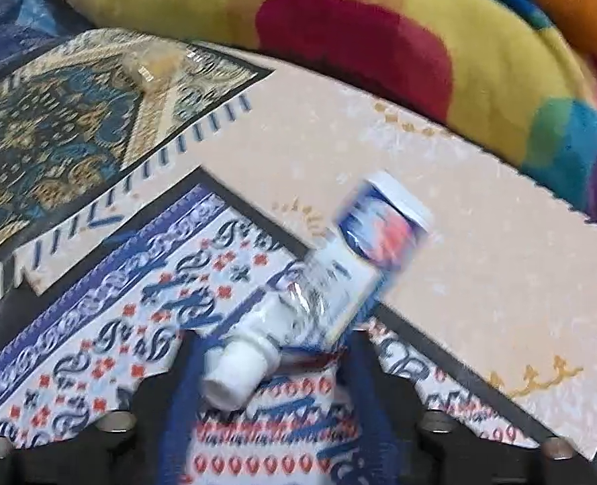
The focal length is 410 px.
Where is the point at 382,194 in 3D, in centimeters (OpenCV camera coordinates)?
(3.2, -1.8, 15.5)

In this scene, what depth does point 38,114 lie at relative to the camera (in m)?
0.223

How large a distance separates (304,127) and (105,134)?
10.9cm

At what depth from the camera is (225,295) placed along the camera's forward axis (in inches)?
5.92

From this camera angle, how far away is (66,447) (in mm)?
70

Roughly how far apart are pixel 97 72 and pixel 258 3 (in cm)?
12.8

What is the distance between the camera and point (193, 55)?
9.84 inches

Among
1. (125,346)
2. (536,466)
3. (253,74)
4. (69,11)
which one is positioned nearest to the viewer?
(536,466)

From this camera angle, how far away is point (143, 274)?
0.155m

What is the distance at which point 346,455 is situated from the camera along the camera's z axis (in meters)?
0.119

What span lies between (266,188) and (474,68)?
0.548 ft

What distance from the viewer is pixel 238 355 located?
0.123m

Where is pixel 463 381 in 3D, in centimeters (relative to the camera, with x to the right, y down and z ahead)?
(5.8, 4.8, 13.2)

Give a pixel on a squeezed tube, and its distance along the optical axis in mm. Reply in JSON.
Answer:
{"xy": [316, 295], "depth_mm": 138}

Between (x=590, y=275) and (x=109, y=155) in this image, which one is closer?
(x=590, y=275)

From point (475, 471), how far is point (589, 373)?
107mm

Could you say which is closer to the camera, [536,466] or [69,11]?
[536,466]

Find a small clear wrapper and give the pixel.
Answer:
[148,63]

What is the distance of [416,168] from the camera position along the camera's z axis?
0.614 feet
